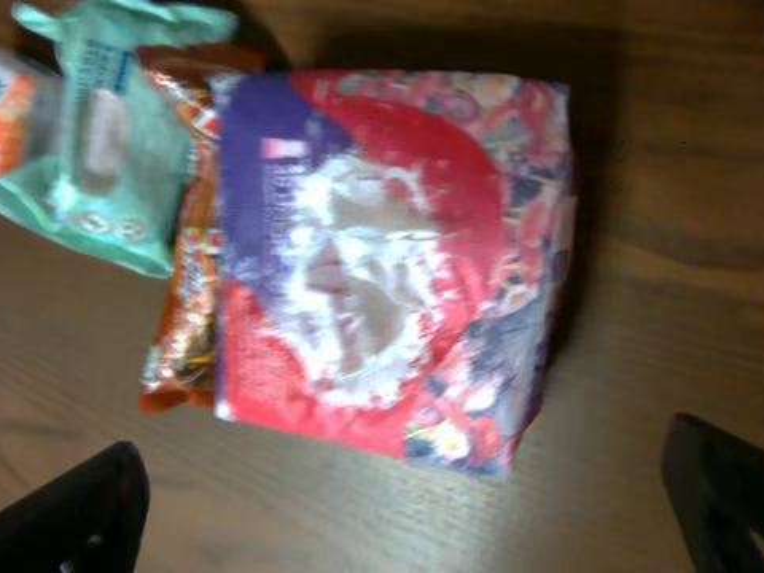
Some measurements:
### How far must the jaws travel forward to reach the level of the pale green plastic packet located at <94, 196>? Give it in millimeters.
It's 140 millimeters.

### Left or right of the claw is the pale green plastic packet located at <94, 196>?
Left, judging by the image.

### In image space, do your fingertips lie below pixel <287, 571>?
No.

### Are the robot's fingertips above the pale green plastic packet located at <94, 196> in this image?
No.

